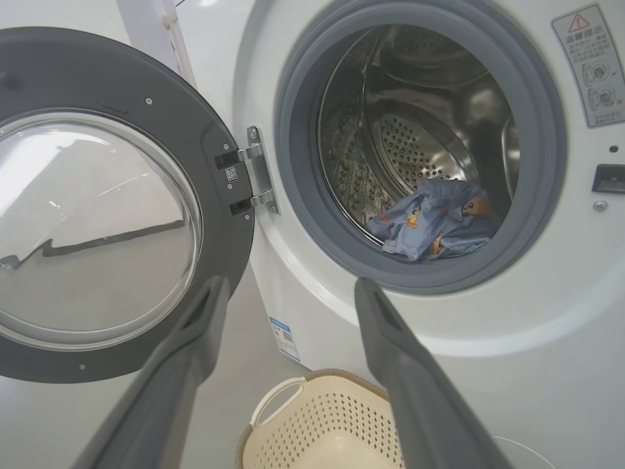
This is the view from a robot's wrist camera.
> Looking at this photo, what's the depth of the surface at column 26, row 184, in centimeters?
Approximately 31.5 centimeters
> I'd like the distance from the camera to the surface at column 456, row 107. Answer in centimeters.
Approximately 56.0 centimeters
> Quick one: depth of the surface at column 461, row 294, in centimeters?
Approximately 37.2 centimeters
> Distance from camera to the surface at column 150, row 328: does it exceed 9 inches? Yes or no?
Yes
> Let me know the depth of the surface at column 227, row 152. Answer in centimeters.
Approximately 43.6 centimeters
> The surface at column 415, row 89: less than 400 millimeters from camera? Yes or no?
No
